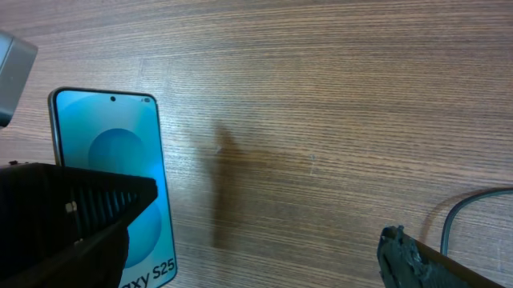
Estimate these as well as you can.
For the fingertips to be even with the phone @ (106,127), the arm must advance 0.080 metres.
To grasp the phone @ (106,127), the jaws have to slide left.
